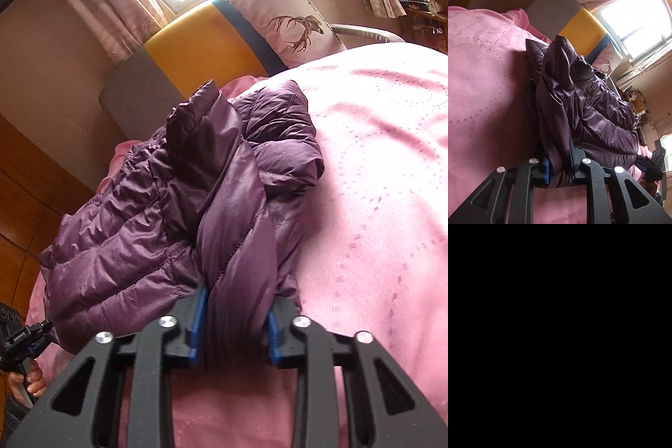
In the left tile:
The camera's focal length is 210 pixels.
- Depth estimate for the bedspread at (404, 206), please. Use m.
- about 0.106 meters
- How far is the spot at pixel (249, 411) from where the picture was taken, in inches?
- about 3.6 inches
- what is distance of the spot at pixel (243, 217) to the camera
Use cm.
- about 11.2 centimeters
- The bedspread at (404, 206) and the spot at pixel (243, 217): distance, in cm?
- about 11.4 centimeters
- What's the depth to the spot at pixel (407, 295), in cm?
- about 8.0 centimeters
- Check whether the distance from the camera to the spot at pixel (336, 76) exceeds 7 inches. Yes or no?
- yes
